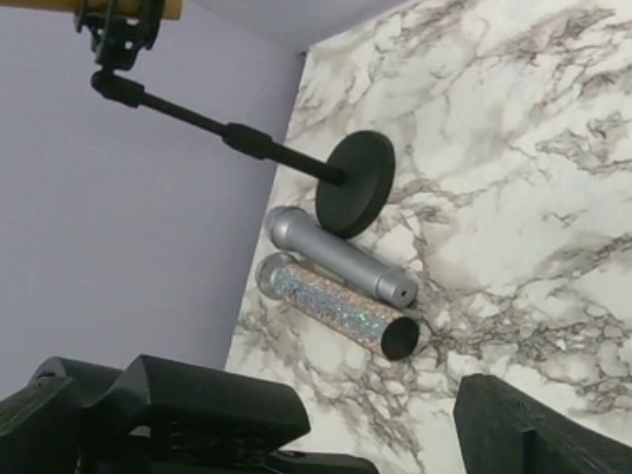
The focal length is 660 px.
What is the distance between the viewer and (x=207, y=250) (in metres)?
0.833

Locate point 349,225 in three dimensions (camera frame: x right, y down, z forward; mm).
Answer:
(32, -10, 637)

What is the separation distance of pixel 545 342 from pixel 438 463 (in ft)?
0.405

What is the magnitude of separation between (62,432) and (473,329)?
40.3 cm

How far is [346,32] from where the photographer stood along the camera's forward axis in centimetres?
78.7

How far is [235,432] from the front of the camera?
14.5 centimetres

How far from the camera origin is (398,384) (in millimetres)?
540

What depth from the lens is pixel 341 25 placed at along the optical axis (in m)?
0.793

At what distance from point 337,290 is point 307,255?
2.91 inches

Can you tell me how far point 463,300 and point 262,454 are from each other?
1.253 ft

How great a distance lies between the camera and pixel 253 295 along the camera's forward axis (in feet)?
2.595

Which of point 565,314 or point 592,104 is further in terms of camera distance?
point 592,104

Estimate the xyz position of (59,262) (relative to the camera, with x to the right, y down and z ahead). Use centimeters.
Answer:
(-29.2, 2.9, 74.1)

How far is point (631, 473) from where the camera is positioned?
8.4 cm

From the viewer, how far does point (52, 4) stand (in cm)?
49.4

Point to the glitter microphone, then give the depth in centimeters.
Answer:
(336, 309), 57.6 centimeters

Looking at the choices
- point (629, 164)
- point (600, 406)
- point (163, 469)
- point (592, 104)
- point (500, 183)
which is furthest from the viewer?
point (500, 183)

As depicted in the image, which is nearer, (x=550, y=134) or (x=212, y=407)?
(x=212, y=407)

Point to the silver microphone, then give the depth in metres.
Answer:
(336,253), 0.611 metres
